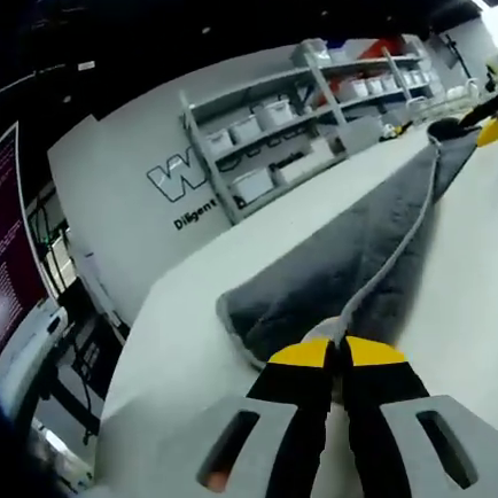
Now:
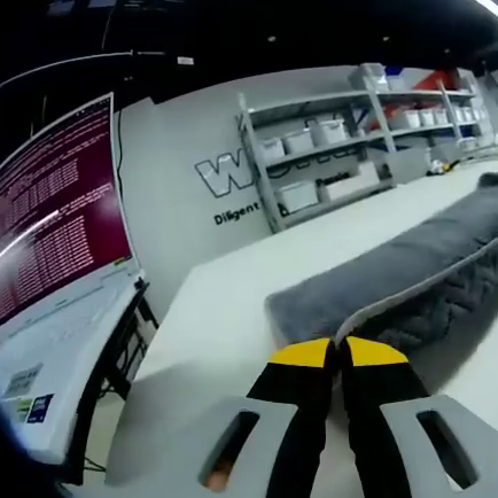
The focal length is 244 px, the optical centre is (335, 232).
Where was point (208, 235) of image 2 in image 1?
[171, 242]
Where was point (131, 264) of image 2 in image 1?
[50, 304]
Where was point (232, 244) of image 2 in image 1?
[196, 247]
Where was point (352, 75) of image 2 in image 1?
[293, 54]
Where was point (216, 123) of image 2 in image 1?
[160, 126]
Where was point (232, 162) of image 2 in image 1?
[182, 163]
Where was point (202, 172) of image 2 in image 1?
[154, 179]
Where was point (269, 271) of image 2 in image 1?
[216, 273]
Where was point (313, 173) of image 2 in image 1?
[266, 159]
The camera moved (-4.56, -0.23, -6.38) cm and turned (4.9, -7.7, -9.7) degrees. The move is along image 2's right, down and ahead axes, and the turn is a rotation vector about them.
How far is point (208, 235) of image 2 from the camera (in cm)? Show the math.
Same point in image 1: (171, 242)
Lens distortion: too large to triangulate
Depth: about 242.5 cm
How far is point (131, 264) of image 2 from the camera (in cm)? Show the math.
Same point in image 1: (50, 304)
Lens distortion: too large to triangulate
Depth: about 18.9 cm
